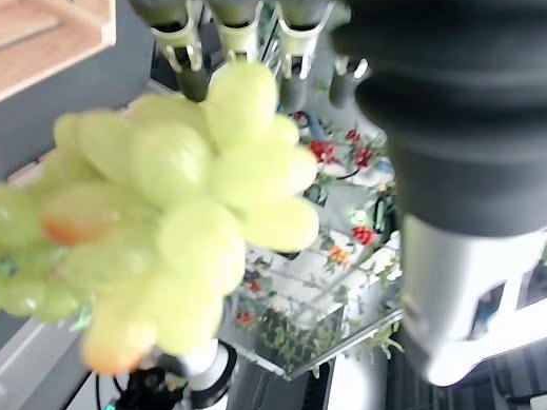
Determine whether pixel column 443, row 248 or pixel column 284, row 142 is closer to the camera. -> pixel column 443, row 248
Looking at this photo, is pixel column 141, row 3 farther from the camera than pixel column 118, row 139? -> No.
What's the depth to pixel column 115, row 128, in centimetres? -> 11.7
